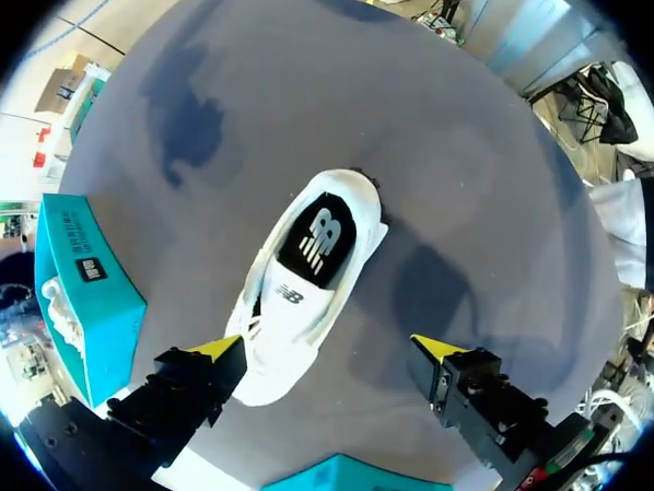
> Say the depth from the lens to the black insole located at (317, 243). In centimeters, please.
21.7 cm
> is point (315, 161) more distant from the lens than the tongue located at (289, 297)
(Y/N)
Y
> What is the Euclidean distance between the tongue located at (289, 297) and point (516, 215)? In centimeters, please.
29.6 cm
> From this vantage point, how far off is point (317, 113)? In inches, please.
9.9 in
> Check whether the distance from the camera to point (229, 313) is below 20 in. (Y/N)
Y
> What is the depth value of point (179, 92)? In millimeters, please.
271 mm
